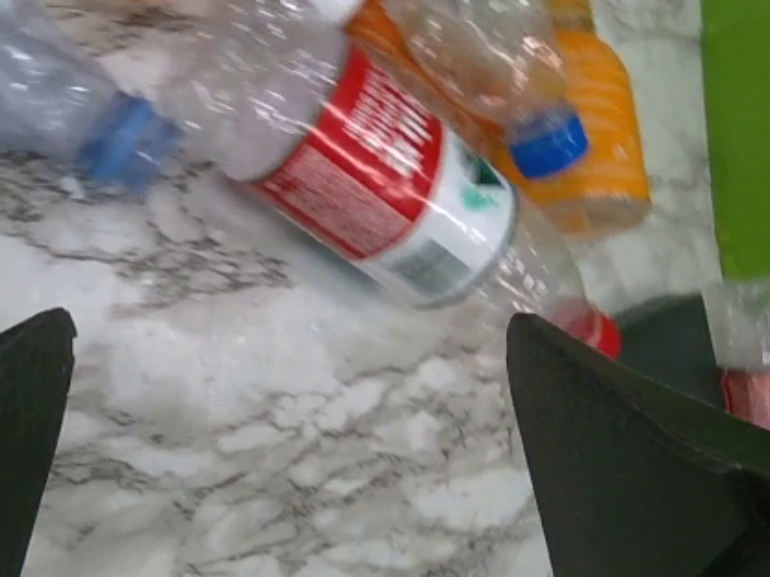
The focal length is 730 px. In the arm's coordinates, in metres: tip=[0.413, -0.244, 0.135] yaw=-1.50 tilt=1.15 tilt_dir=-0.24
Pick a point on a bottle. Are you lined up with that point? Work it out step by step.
Bottle: pixel (598, 199)
Going straight down, the gripper lands at: (104, 345)
Error right in the picture ≈ 0.188 m
Error up in the picture ≈ 0.062 m
Picture right, in the arm's axes = (cos(yaw), sin(yaw)) = (cos(-1.50), sin(-1.50)) = (0.071, -0.997)
Picture up, in the arm's axes = (-sin(yaw), cos(yaw)) = (0.997, 0.071)
Move = error right × picture right + error up × picture up = 0.188 × (0.071, -0.997) + 0.062 × (0.997, 0.071) = (0.075, -0.183) m
Goal = tip + move = (0.413, -0.244) + (0.075, -0.183) = (0.488, -0.427) m
Length of the move = √(0.075² + (-0.183)²) = 0.198 m
Lined up (within 0.02 m)? 0.198 ≥ 0.02, so no
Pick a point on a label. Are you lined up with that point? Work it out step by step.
Label: pixel (383, 182)
Going straight down, the gripper lands at: (104, 345)
Error right in the picture ≈ 0.070 m
Error up in the picture ≈ 0.052 m
Picture right, in the arm's axes = (cos(yaw), sin(yaw)) = (cos(-1.50), sin(-1.50)) = (0.071, -0.997)
Picture up, in the arm's axes = (-sin(yaw), cos(yaw)) = (0.997, 0.071)
Move = error right × picture right + error up × picture up = 0.070 × (0.071, -0.997) + 0.052 × (0.997, 0.071) = (0.057, -0.066) m
Goal = tip + move = (0.413, -0.244) + (0.057, -0.066) = (0.470, -0.310) m
Length of the move = √(0.057² + (-0.066)²) = 0.087 m
Lined up (within 0.02 m)? 0.087 ≥ 0.02, so no
